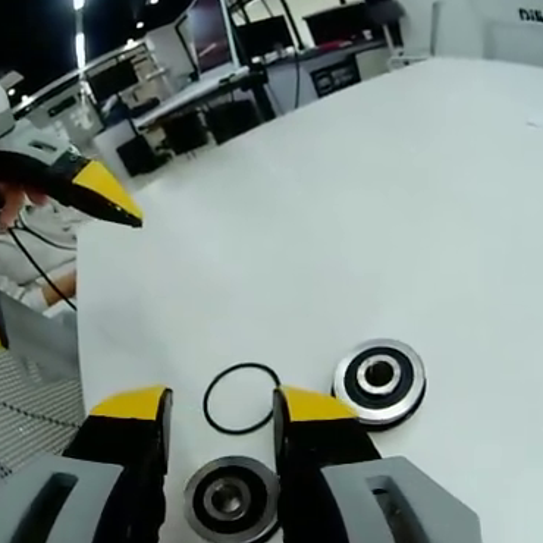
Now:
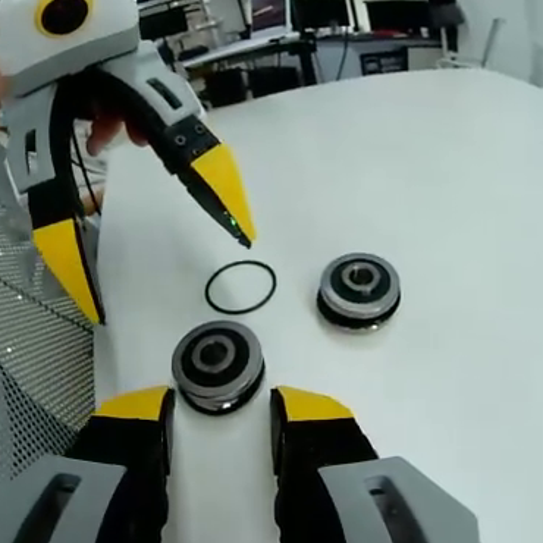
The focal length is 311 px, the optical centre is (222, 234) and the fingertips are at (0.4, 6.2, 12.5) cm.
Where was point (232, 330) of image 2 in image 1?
[242, 468]
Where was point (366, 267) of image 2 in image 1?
[382, 360]
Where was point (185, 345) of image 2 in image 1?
[195, 486]
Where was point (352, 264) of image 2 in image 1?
[367, 358]
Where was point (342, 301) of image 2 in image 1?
[362, 408]
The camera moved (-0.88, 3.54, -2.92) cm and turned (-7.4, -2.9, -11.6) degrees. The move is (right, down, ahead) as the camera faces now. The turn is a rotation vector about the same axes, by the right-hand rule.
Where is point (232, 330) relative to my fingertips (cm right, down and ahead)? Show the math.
In image 1: (242, 468)
Lens distortion: too large to triangulate
Depth ≈ 13.8 cm
Right of the camera ≈ 0.5 cm
Down from the camera ≈ 4.4 cm
Offset = (right, down, depth) - fingertips = (0.5, 4.4, 13.8) - (0.4, 6.2, 12.5) = (0.1, -1.8, 1.3) cm
If I closed now, would that point be between the fingertips? maybe
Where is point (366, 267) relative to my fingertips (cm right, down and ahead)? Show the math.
In image 1: (382, 360)
Lens distortion: too large to triangulate
Depth ≈ 14.5 cm
Right of the camera ≈ 7.3 cm
Down from the camera ≈ 1.7 cm
Offset = (right, down, depth) - fingertips = (7.3, 1.7, 14.5) - (0.4, 6.2, 12.5) = (6.9, -4.5, 2.0) cm
If I closed now, would that point be between the fingertips? no
